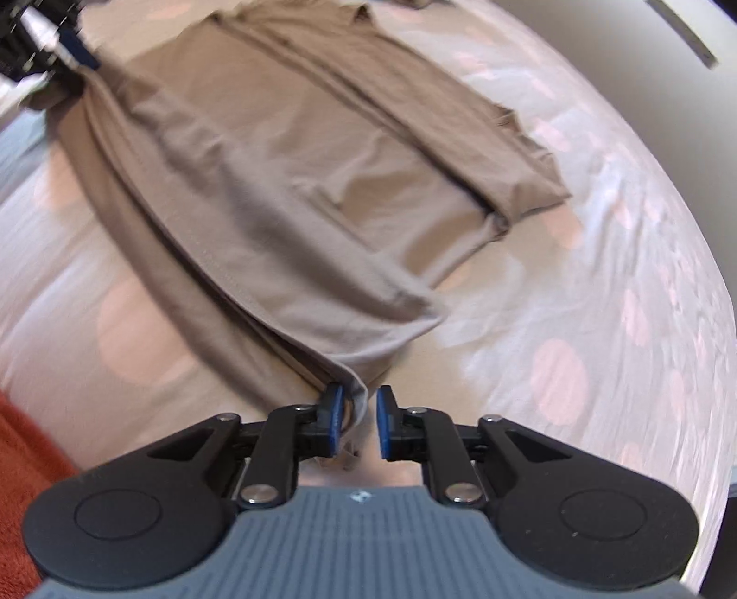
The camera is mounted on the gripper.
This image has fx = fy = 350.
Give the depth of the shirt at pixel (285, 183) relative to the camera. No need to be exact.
0.21 m.
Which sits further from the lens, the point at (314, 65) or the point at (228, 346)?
The point at (314, 65).
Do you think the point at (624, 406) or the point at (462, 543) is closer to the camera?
The point at (462, 543).
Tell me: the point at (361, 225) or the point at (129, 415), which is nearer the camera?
The point at (129, 415).
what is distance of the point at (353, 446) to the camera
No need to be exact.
0.17 m.
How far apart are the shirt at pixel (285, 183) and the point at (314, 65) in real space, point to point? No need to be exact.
0.18 m.
